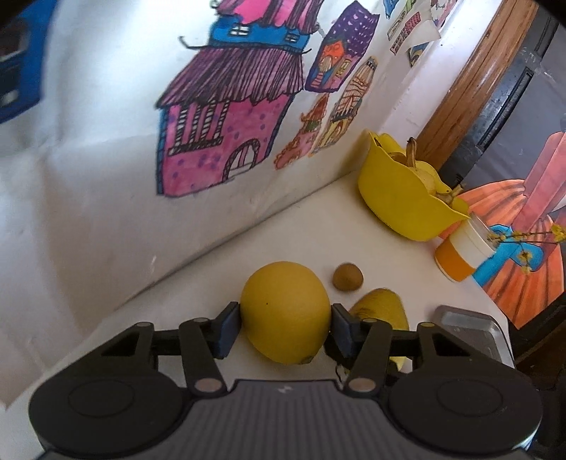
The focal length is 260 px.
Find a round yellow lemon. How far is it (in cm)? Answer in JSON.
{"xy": [285, 311], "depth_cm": 12.0}
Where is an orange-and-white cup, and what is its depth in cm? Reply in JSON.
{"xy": [459, 256], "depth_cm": 35.0}
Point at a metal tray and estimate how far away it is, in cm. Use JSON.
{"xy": [473, 329], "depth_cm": 29.5}
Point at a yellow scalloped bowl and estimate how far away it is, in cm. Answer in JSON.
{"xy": [400, 202], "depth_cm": 32.5}
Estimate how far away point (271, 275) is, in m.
0.133
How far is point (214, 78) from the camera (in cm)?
7.6
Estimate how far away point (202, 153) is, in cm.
10.2
